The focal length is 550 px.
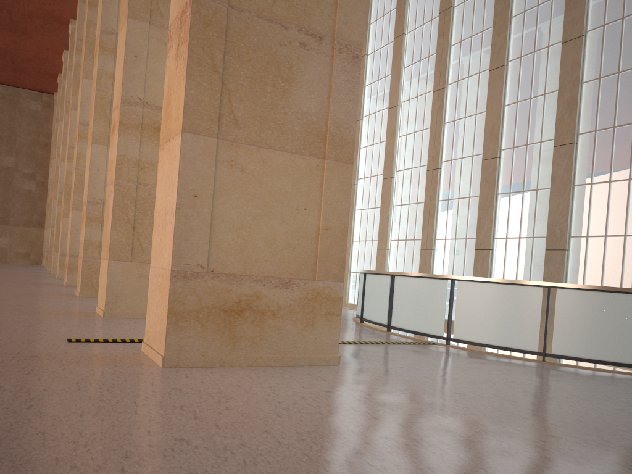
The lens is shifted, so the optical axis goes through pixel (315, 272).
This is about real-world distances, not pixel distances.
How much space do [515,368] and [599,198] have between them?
29.4 feet

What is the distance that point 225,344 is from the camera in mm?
8568

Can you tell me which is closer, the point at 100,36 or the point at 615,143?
the point at 615,143

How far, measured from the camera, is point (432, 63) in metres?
24.7

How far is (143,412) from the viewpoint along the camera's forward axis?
5.69 metres

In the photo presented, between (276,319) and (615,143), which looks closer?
(276,319)

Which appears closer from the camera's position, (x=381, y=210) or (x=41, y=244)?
(x=381, y=210)

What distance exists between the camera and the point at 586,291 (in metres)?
11.7

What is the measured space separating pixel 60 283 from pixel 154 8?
55.8ft

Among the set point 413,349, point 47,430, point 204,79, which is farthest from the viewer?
point 413,349

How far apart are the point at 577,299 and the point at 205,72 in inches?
348

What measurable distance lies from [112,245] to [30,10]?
3102cm

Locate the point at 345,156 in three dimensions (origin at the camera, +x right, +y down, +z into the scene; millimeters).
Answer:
(519, -2017, 9469)

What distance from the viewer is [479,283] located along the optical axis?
13.1 metres

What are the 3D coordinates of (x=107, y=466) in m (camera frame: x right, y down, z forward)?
(-1.59, 1.48, 4.17)

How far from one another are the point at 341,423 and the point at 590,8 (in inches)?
705

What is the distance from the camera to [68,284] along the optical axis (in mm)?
25522

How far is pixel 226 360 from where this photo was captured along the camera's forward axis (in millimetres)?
8551

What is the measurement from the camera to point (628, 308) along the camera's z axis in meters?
11.3

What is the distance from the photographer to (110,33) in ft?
65.1

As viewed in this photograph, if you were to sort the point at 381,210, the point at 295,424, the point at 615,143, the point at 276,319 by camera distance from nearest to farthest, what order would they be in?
the point at 295,424 → the point at 276,319 → the point at 615,143 → the point at 381,210

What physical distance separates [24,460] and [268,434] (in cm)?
209

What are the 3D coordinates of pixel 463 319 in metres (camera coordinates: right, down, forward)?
(3.61, 1.14, 13.38)
